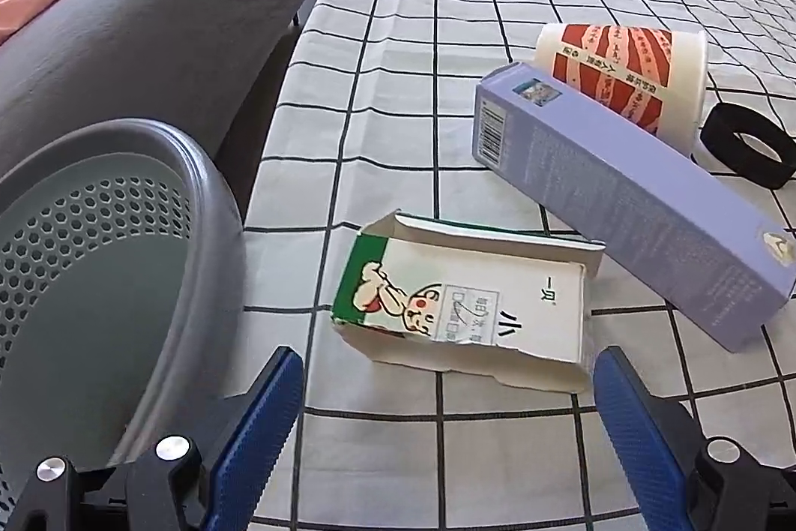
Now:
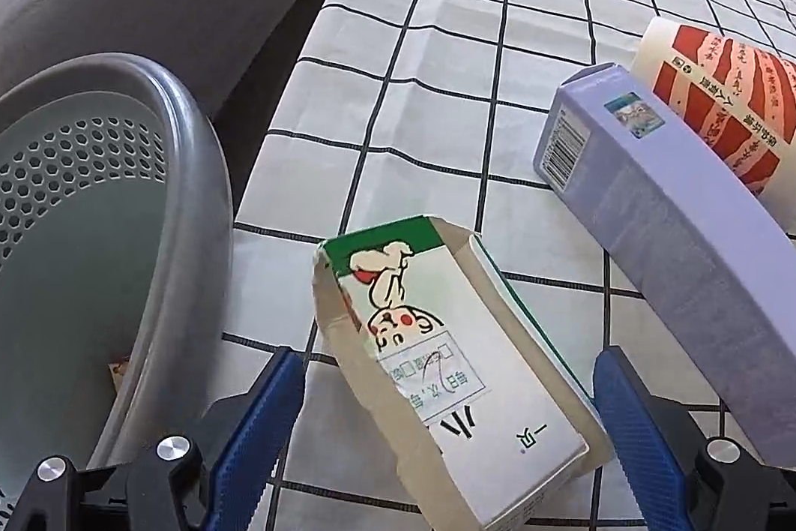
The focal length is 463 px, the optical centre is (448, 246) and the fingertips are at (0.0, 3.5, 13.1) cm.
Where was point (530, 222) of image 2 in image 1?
[478, 198]
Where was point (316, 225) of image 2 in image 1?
[310, 218]
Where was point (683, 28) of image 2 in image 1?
[570, 26]
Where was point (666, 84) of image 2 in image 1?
[561, 68]
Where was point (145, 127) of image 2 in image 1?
[152, 180]
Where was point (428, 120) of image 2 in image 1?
[386, 136]
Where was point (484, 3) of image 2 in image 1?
[418, 45]
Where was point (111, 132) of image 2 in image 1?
[117, 192]
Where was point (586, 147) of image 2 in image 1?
[505, 124]
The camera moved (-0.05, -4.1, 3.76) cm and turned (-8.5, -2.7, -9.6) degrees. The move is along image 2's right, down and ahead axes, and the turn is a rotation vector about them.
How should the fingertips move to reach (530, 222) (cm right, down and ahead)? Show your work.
Match in image 1: (478, 198)
Lens distortion: small
Corrected for the turn = (478, 198) rotated by (8.5, 2.7, 9.6) degrees = (515, 135)
Shift in y = 135 - 222 = -87 px
Pixels from centre = 135 - 246 = -111 px
Depth = (focal length * move down - pixels from centre * move ahead) / shift = (463 * (-4.1) - (-111) * 3.76) / (-87) = (-1898.3 - (-417.36)) / (-87) = -1480.94 / (-87) = 17.0 cm
Right of the camera = (x - centre x) * depth / focal length = (530 - 448) * 17.0 / 463 = 3.0 cm
Down from the camera = (y - centre y) * depth / focal length = (222 - 246) * 17.0 / 463 = -0.9 cm
Offset = (right, down, depth) - fingertips = (3.0, -0.9, 17.0) - (0.0, 3.5, 13.1) = (3.0, -4.4, 3.9) cm
Is that point where the fingertips would close? no
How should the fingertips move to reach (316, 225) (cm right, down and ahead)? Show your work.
Match in image 1: (310, 218)
Lens distortion: small
Corrected for the turn = (310, 218) rotated by (8.5, 2.7, 9.6) degrees = (343, 128)
Shift in y = 128 - 225 = -97 px
Pixels from centre = 128 - 246 = -118 px
Depth = (focal length * move down - pixels from centre * move ahead) / shift = (463 * (-4.1) - (-118) * 3.76) / (-97) = (-1898.3 - (-443.68)) / (-97) = -1454.62 / (-97) = 15.0 cm
Right of the camera = (x - centre x) * depth / focal length = (316 - 448) * 15.0 / 463 = -4.3 cm
Down from the camera = (y - centre y) * depth / focal length = (225 - 246) * 15.0 / 463 = -0.7 cm
Offset = (right, down, depth) - fingertips = (-4.3, -0.7, 15.0) - (0.0, 3.5, 13.1) = (-4.3, -4.2, 1.9) cm
Is that point where the fingertips would close? no
